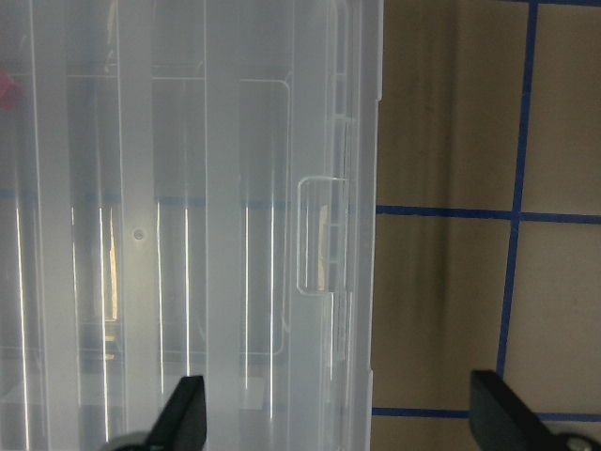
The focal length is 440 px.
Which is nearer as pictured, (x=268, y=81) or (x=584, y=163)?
(x=268, y=81)

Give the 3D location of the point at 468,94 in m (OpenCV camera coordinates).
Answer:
(0.182, -0.144, 0.481)

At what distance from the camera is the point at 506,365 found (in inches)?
20.15

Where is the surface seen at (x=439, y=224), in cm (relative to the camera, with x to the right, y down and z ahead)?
(15.4, -0.2, 49.4)

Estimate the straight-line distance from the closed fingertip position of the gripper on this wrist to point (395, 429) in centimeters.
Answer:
41.3

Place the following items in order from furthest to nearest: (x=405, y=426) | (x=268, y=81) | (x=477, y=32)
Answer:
(x=405, y=426) → (x=477, y=32) → (x=268, y=81)

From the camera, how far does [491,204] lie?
49.3cm

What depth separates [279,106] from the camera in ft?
1.254

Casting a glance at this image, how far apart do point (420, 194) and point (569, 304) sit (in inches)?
8.67

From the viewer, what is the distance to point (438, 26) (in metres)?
0.473

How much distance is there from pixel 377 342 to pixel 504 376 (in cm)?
15.7

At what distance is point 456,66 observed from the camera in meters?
0.478

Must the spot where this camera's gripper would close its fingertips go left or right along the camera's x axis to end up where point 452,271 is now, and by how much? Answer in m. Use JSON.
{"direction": "right", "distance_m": 0.159}

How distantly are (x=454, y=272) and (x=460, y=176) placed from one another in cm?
11.0

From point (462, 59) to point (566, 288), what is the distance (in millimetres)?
288

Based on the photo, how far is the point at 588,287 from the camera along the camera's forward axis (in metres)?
0.505

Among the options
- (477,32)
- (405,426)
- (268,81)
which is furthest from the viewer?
(405,426)

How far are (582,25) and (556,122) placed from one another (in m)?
0.108

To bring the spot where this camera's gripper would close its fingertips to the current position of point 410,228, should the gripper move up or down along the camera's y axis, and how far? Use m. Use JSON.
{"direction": "up", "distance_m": 0.054}

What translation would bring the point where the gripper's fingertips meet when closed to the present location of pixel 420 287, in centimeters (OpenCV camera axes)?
(12.3, 1.4, 34.1)

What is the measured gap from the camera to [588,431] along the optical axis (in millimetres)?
523

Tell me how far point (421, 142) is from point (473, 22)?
0.140m

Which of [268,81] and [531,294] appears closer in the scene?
[268,81]

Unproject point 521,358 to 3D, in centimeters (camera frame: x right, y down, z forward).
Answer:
(25.7, 15.6, 51.1)

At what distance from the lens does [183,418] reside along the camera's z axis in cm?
12.1

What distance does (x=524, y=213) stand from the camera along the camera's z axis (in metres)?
0.495
